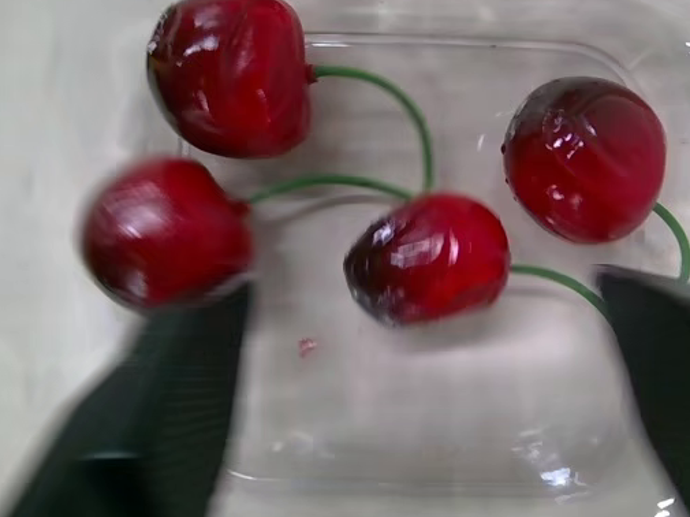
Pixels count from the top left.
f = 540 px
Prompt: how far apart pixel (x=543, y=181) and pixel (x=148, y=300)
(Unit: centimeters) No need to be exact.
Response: 8

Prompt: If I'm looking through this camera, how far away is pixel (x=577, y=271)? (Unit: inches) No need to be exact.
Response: 5

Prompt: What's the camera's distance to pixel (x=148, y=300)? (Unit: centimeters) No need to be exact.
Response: 10

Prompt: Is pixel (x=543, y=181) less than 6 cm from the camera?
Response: No.

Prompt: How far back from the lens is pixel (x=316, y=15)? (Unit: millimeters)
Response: 116

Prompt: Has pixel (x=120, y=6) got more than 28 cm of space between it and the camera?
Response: No.

